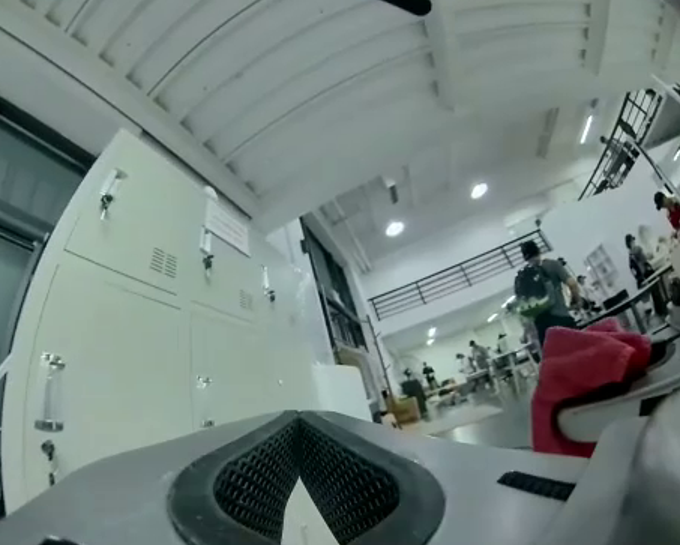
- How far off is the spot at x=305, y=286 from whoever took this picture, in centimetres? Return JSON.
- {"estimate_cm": 139}
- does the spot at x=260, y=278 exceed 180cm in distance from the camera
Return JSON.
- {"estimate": false}
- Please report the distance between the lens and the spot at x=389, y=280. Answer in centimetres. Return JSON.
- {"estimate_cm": 626}
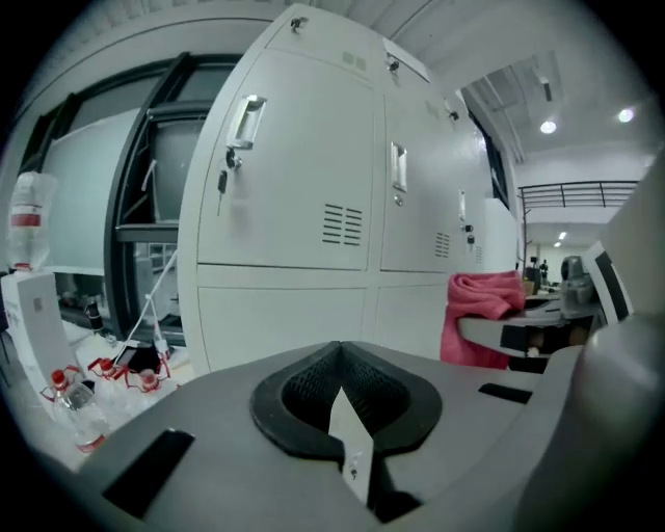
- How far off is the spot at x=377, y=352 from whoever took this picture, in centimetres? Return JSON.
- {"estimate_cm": 9}
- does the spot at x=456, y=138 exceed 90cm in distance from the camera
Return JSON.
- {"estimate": false}
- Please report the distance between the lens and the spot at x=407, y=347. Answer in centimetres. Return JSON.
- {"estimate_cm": 35}
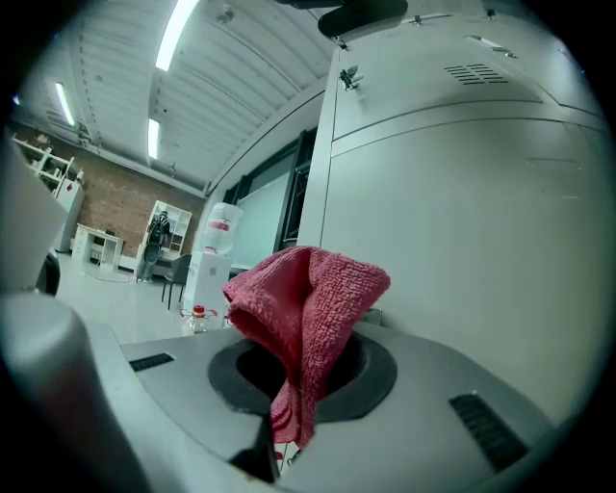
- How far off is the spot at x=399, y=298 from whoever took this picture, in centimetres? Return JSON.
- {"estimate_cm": 8}
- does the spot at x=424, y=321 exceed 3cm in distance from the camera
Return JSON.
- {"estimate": true}
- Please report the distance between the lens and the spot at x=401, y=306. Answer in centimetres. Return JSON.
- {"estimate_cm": 8}
